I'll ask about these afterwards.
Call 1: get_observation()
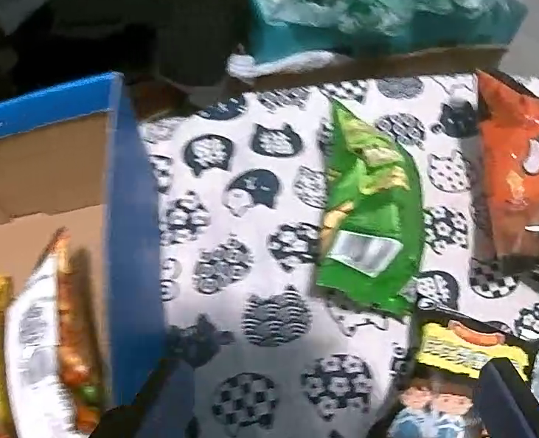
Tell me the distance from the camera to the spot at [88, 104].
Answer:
23.8 centimetres.
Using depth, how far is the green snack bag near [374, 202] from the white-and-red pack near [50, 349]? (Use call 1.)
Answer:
19.2 centimetres.
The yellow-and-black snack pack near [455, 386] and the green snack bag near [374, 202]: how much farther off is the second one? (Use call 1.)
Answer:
4.3 centimetres.
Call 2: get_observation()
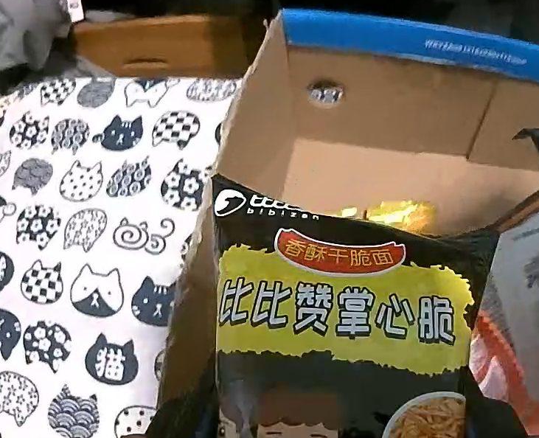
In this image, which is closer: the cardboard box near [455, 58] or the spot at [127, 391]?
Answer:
The cardboard box near [455, 58].
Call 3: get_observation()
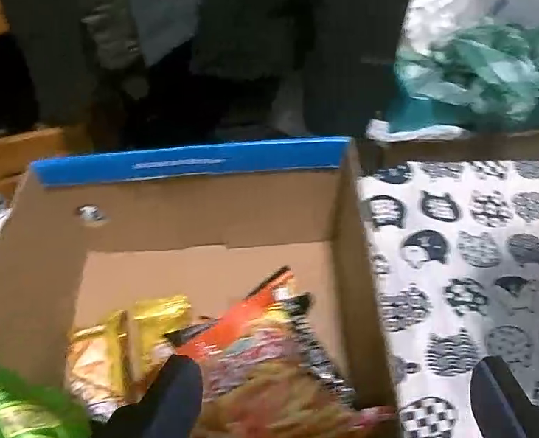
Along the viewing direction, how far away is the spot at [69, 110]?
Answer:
57.0 centimetres.
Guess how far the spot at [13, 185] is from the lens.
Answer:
81.2 centimetres.
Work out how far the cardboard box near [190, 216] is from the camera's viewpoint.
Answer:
33.7 centimetres.
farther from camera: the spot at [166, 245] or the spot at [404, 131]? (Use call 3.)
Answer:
The spot at [404, 131].
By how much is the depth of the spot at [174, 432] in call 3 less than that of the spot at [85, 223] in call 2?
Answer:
23.1 centimetres.
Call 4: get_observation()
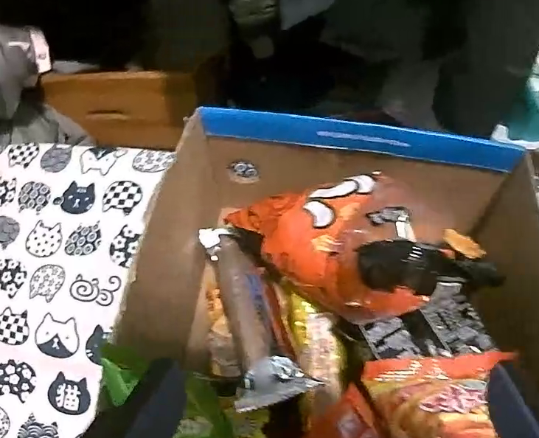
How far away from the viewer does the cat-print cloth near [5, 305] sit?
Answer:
35.2 centimetres.
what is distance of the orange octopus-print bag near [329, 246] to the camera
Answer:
24.9 centimetres.
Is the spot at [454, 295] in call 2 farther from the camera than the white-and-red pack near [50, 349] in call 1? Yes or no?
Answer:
No.
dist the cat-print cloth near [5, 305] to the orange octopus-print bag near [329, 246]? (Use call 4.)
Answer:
29.7 centimetres.
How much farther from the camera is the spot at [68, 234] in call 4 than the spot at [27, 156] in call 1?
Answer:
12.4 centimetres.
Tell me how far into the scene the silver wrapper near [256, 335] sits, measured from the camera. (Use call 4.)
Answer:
25.0 centimetres.
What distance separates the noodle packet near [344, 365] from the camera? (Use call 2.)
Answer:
8.9 centimetres.
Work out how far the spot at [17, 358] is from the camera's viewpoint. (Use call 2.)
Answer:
27.6 centimetres.
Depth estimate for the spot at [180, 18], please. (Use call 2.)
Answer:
68.6 centimetres.
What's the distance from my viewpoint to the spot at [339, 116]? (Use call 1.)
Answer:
27.5 centimetres.
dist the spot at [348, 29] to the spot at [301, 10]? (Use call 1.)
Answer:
5.0 centimetres.
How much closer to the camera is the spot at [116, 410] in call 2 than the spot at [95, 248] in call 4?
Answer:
11.7 centimetres.
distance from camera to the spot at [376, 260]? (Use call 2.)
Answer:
10.6 centimetres.
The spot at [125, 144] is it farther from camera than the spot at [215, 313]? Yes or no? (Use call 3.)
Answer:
Yes.
